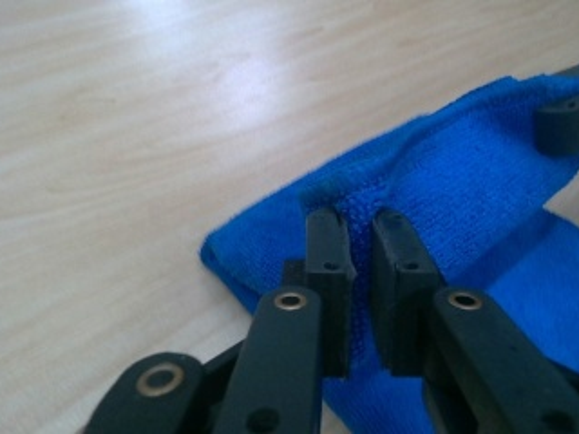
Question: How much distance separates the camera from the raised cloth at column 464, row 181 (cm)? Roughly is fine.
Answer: 12 cm

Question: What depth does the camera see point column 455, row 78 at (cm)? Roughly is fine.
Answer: 28 cm

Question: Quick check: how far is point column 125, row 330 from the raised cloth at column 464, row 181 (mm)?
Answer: 138 mm

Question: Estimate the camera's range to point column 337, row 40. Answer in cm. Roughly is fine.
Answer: 30 cm

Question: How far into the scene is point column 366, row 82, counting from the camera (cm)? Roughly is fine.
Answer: 27 cm

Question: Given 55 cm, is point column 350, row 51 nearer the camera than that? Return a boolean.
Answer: True

